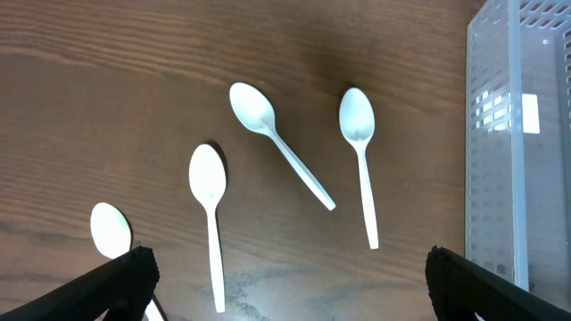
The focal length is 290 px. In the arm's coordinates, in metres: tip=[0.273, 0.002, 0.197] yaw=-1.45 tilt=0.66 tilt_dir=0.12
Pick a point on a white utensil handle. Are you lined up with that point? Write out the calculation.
White utensil handle: pixel (302, 170)
Where the gripper would land if it went straight down: (285, 233)
Gap right in the image ~ 0.016 m
Gap up in the image ~ 0.066 m
Image right, in the arm's axes = (cos(yaw), sin(yaw)) = (cos(-1.45), sin(-1.45)) = (0.121, -0.993)
Image up, in the arm's axes = (-sin(yaw), cos(yaw)) = (0.993, 0.121)
Move = gap right * image right + gap up * image up = 0.016 * (0.121, -0.993) + 0.066 * (0.993, 0.121) = (0.067, -0.008) m
New position = tip + move = (0.273, 0.002) + (0.067, -0.008) = (0.340, -0.006) m
Distance to move = sqrt(0.067**2 + (-0.008)**2) = 0.067 m
Lined up (within 0.02 m)? 0.067 >= 0.02, so no
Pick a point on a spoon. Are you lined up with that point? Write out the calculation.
Spoon: pixel (252, 108)
Where the gripper would land if it went straight down: (285, 233)
Gap right in the image ~ -0.037 m
Gap up in the image ~ 0.132 m
Image right, in the arm's axes = (cos(yaw), sin(yaw)) = (cos(-1.45), sin(-1.45)) = (0.121, -0.993)
Image up, in the arm's axes = (-sin(yaw), cos(yaw)) = (0.993, 0.121)
Move = gap right * image right + gap up * image up = -0.037 * (0.121, -0.993) + 0.132 * (0.993, 0.121) = (0.127, 0.053) m
New position = tip + move = (0.273, 0.002) + (0.127, 0.053) = (0.400, 0.055) m
Distance to move = sqrt(0.127**2 + 0.053**2) = 0.138 m
Lined up (within 0.02 m)? 0.138 >= 0.02, so no
